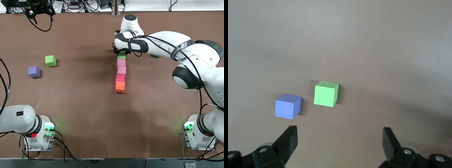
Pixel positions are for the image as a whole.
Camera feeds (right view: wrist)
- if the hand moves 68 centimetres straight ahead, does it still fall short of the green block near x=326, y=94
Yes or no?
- no
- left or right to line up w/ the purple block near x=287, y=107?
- left
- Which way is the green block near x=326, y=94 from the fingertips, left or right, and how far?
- 6.0 centimetres to the left
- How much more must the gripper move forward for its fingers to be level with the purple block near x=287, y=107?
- approximately 29.8 centimetres
